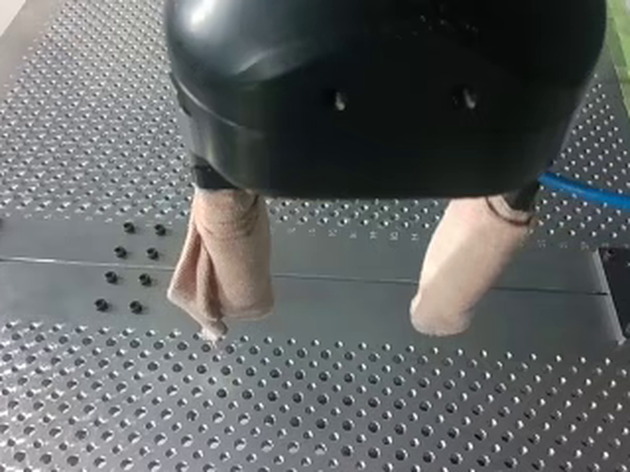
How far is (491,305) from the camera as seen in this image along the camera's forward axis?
0.53m

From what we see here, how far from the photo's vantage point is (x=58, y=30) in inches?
31.57

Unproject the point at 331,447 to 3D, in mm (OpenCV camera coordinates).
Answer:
(12, 158, 442)

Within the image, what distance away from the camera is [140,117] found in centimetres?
69.4

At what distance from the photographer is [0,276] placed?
547 millimetres

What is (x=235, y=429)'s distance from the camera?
17.76 inches

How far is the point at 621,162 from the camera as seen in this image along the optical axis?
64.8 centimetres

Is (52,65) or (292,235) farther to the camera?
(52,65)

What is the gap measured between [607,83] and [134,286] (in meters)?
0.60

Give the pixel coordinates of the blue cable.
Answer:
(625,199)

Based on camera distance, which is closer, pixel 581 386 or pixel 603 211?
pixel 581 386

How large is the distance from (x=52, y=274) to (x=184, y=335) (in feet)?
0.47

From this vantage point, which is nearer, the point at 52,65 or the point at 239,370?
the point at 239,370

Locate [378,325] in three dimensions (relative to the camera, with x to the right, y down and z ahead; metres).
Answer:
(0.055, 0.077, 0.512)

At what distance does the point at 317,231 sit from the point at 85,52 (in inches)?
16.45

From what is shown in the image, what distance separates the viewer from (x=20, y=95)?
0.72 meters

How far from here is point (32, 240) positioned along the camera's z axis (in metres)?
0.57

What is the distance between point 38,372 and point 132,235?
0.506 feet
